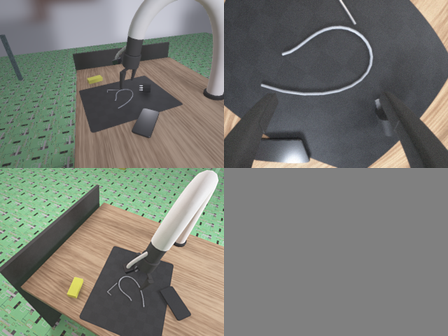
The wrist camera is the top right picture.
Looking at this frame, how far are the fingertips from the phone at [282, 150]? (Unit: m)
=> That's about 0.188 meters.
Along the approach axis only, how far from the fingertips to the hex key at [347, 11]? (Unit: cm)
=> Looks like 8.9 centimeters.
